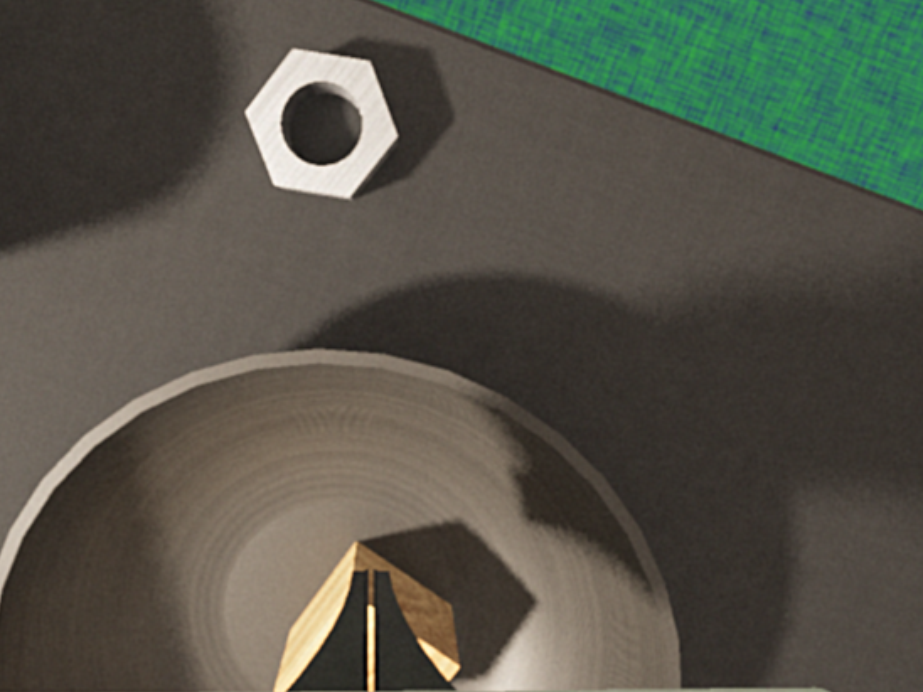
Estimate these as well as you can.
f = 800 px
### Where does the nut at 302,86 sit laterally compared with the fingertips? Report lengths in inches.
Left by 0.6in.

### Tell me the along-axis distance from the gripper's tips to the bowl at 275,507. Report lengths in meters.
0.056m.

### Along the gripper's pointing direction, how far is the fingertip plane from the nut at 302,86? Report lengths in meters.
0.048m.

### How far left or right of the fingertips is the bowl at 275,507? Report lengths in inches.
Left by 1.0in.

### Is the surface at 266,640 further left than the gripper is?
Yes.

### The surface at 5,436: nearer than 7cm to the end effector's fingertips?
No.

